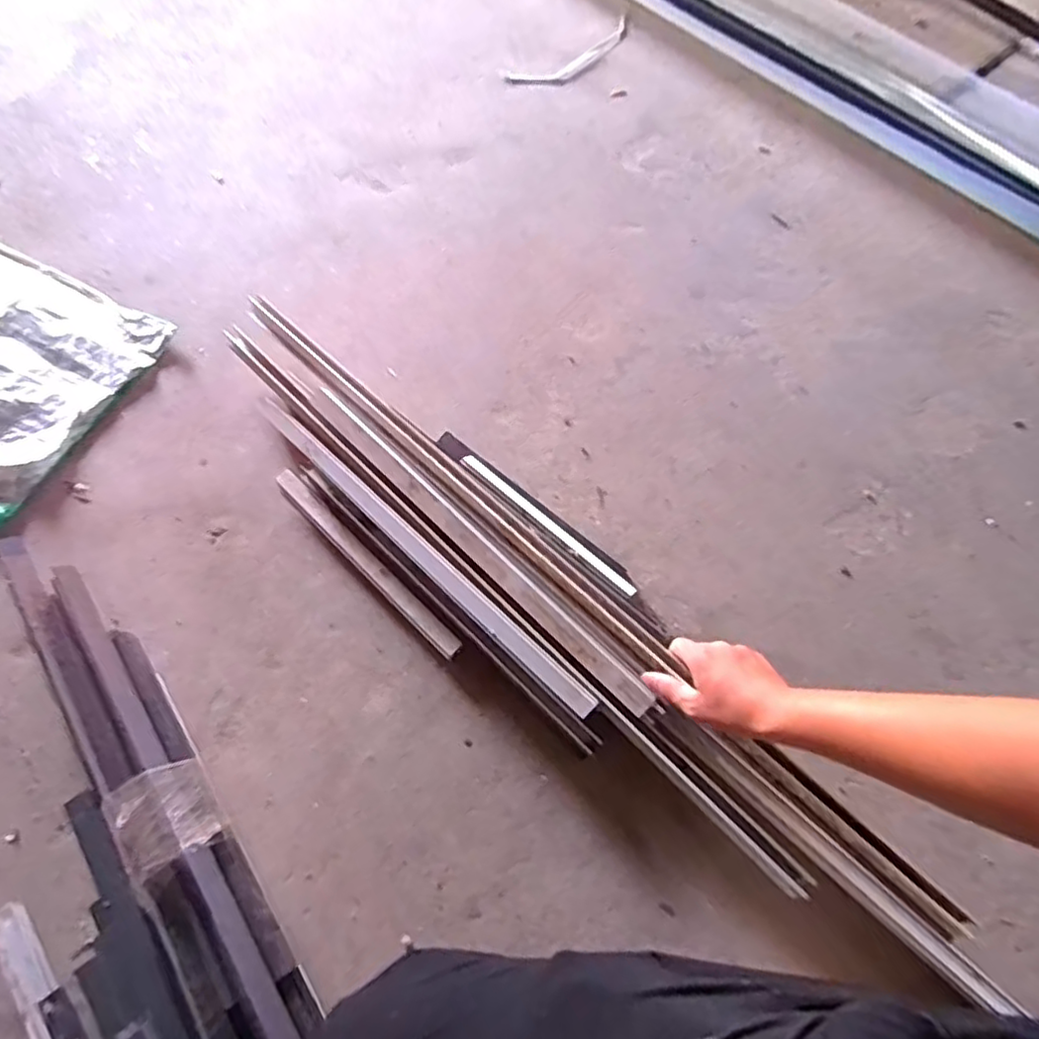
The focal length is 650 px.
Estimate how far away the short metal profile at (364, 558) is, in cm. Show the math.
Opposite edges: (278, 474), (457, 656)
Real size: about 31.7 cm
Apparent size = sqrt((457 - 278)^2 + (656 - 474)^2) = 255 px
Depth = focal length * real size / apparent size = 650 * 31.7 / 255 = 80.8 cm
